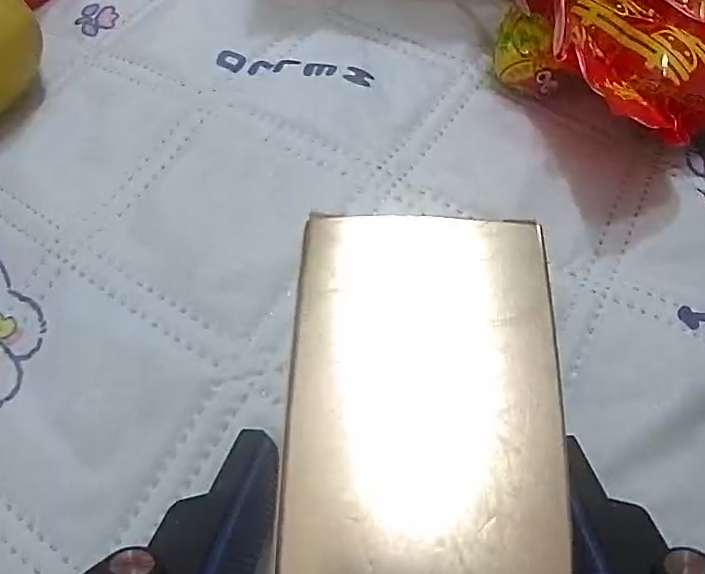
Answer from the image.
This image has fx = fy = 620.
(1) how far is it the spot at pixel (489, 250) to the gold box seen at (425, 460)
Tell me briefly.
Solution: Around 3.9 centimeters.
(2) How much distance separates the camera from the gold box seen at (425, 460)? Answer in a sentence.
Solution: Its depth is about 8.8 centimeters.
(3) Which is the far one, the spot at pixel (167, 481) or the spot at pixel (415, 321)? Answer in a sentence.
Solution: It would be the spot at pixel (167, 481).
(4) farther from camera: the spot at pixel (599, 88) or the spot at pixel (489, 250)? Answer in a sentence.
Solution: The more distant is the spot at pixel (599, 88).
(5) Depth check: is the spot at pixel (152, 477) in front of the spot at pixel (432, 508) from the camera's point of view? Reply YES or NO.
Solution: NO
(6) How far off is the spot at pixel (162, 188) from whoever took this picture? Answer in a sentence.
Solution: I'd say 16.0 centimeters.
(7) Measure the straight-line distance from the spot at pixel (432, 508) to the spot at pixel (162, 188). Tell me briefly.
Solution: roughly 11.5 centimeters
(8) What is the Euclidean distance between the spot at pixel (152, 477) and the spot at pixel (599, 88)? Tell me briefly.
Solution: Somewhere around 14.2 centimeters.
